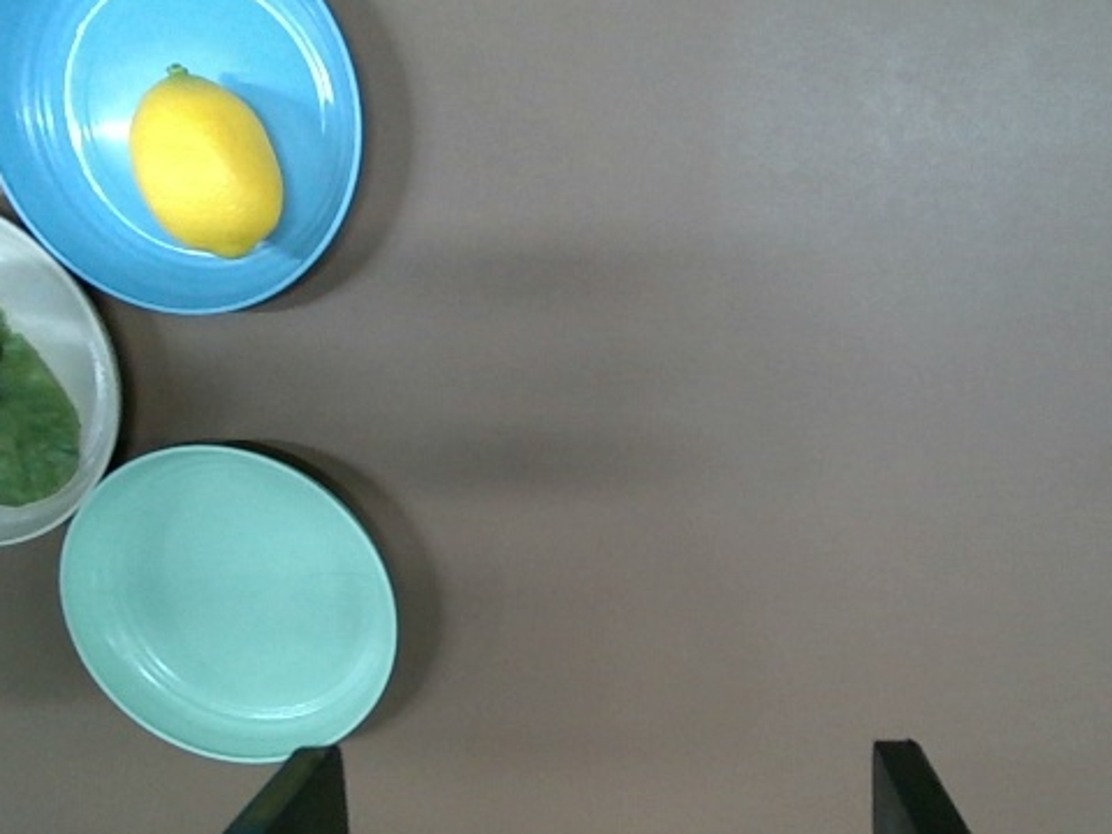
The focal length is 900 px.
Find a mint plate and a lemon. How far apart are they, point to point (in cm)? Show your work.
Mint plate: pixel (223, 601), depth ≈ 52.5 cm
Lemon: pixel (205, 163), depth ≈ 40.7 cm
Offset across the image ≈ 22.9 cm
Depth offset = 52.5 - 40.7 = 11.8 cm
Distance = sqrt(offset across the image^2 + depth offset^2) = sqrt(22.9^2 + 11.8^2) = 25.8 cm
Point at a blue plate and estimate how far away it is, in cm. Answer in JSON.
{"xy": [63, 8], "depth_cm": 44.3}
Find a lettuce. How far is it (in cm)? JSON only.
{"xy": [3, 425], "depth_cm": 49.9}
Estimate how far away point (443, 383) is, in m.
0.489
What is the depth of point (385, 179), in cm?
46.4
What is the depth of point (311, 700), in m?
0.533
